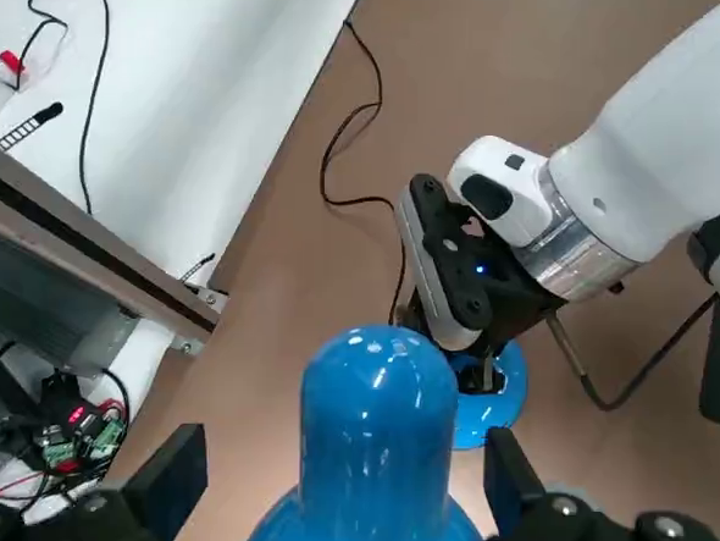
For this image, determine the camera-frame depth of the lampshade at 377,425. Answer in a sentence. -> From the viewpoint of this photo, the lampshade at 377,425 is 5.3 inches away.
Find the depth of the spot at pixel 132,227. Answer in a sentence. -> Measured from the camera, the spot at pixel 132,227 is 24.2 inches away.
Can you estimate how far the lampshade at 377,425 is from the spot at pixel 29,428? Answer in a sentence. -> The 3D distance between the spot at pixel 29,428 and the lampshade at 377,425 comes to 20.7 inches.
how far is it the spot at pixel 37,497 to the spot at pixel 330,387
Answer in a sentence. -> Measured point to point, the spot at pixel 37,497 and the spot at pixel 330,387 are 20.4 inches apart.
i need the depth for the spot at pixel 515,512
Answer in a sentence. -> The spot at pixel 515,512 lies at roughly 4.1 inches from the camera.
